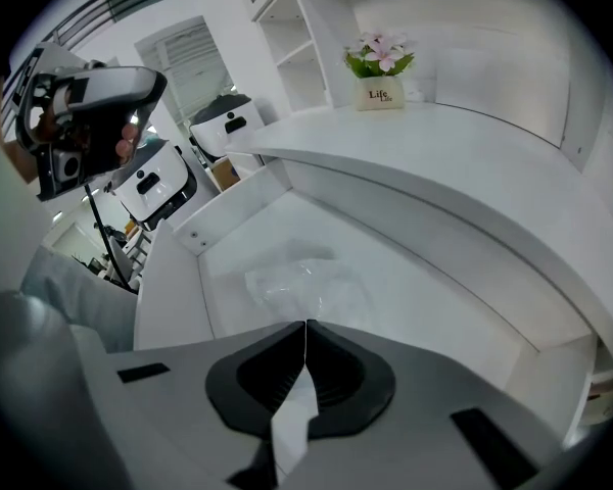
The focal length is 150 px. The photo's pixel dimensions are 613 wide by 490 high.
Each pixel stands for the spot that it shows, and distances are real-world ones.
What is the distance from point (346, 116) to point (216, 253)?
1.309 ft

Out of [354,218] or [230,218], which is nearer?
[354,218]

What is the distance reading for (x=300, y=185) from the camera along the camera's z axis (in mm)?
325

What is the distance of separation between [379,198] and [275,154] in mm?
169

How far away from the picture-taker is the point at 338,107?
0.43 m

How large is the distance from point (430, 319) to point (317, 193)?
10.54 inches

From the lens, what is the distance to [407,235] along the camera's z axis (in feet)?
0.57

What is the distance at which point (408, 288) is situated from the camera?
15.7 centimetres

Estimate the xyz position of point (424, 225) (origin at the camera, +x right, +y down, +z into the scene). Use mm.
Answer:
(127, -21, 143)

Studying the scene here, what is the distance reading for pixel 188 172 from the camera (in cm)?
86.3

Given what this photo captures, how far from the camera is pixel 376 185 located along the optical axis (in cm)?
16.7

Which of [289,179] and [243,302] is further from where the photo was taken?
[289,179]

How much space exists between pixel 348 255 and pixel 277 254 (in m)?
0.11

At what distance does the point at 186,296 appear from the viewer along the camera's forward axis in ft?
0.62

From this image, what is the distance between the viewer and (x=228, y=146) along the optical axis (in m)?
0.51

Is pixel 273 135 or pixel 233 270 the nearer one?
pixel 233 270

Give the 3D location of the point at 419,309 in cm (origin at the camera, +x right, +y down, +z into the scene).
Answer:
(12.3, 7.1, 13.9)

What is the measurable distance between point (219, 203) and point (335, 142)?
25.4cm

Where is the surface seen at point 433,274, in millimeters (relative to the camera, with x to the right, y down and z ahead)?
(154, 35, 155)

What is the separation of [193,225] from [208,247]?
0.206 feet

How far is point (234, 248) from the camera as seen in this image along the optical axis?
291 millimetres

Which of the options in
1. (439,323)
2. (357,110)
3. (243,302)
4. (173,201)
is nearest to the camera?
(439,323)

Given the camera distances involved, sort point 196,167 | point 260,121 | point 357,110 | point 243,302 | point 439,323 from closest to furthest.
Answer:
point 439,323, point 243,302, point 357,110, point 260,121, point 196,167
